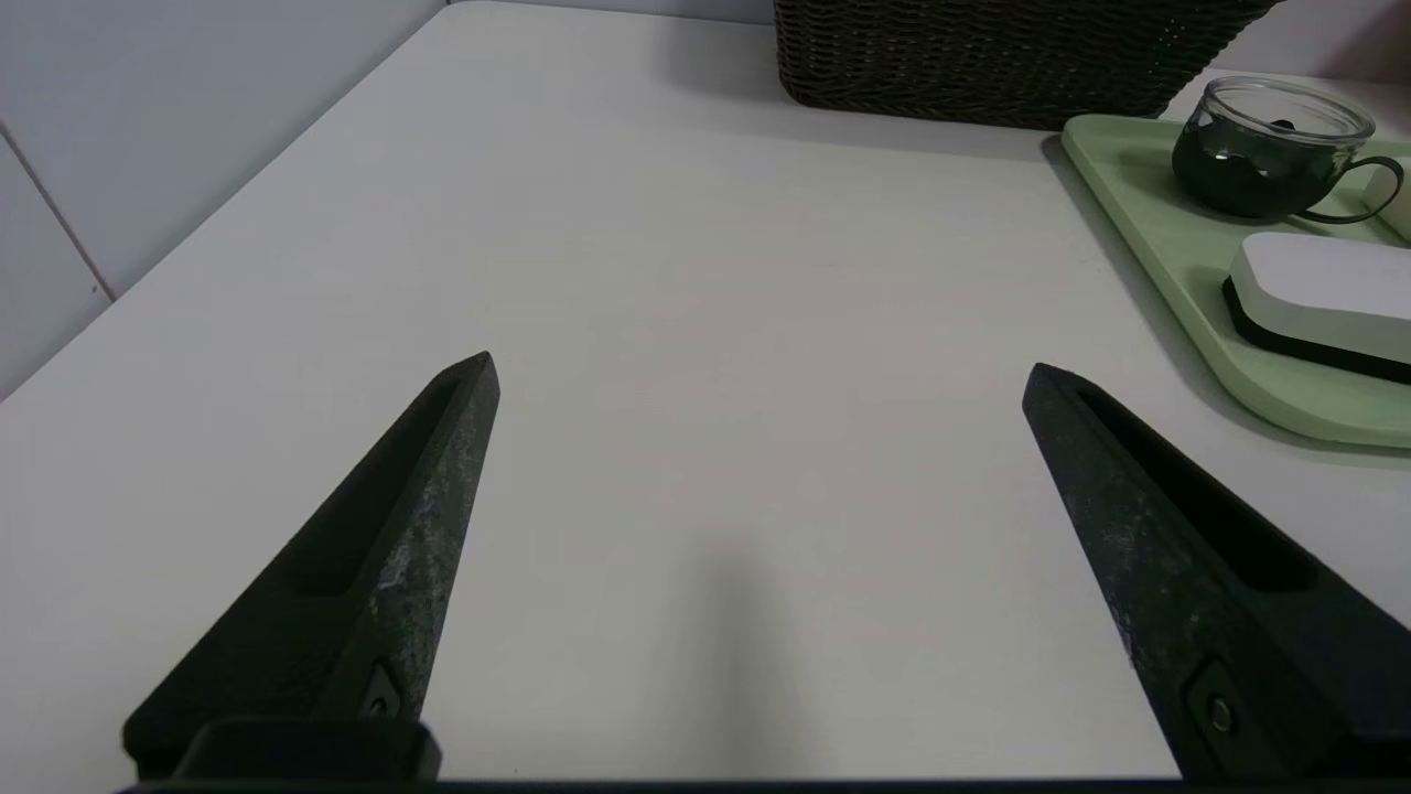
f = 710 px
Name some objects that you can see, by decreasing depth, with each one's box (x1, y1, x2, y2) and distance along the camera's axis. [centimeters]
1. dark wicker basket: [775, 0, 1281, 129]; 40.5 cm
2. green tray: [1063, 115, 1411, 448]; 34.7 cm
3. glass cup: [1172, 77, 1404, 224]; 34.2 cm
4. white eraser: [1230, 233, 1411, 364]; 27.2 cm

